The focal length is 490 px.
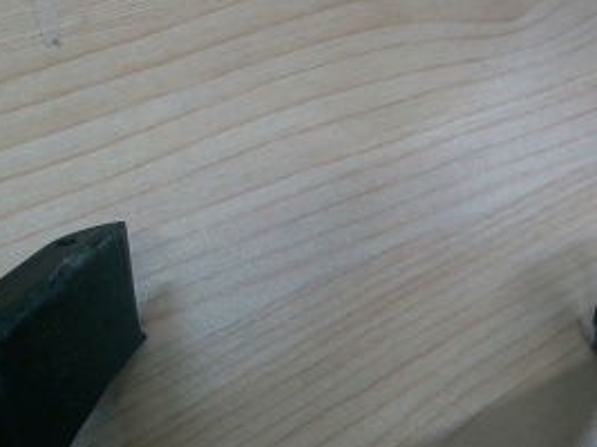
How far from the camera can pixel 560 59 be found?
127mm

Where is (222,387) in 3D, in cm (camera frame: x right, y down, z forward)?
(-1.5, 3.2, 9.5)

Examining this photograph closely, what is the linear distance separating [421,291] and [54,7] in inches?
4.97

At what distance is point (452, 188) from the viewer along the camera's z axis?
112 millimetres

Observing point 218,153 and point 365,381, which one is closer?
point 365,381

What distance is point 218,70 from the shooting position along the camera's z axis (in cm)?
12.9

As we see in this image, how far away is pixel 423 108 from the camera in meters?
0.122

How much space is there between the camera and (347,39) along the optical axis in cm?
13.2

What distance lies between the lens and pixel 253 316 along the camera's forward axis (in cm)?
10.1

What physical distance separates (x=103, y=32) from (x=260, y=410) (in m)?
0.108

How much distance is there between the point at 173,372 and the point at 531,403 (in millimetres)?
70

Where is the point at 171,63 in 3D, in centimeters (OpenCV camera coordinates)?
(-3.3, -4.2, 13.0)

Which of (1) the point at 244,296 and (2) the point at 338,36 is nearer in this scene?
(1) the point at 244,296

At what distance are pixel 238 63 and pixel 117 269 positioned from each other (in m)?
0.071

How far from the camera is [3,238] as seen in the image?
0.362 feet

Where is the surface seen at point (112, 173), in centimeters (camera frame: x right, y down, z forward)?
(-4.4, -1.2, 11.6)

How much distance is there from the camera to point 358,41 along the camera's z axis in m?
0.131

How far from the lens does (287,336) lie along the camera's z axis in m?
0.099

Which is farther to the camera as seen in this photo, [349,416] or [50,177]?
[50,177]

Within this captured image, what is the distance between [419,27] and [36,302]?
11.6 centimetres

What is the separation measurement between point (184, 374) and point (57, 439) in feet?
0.103
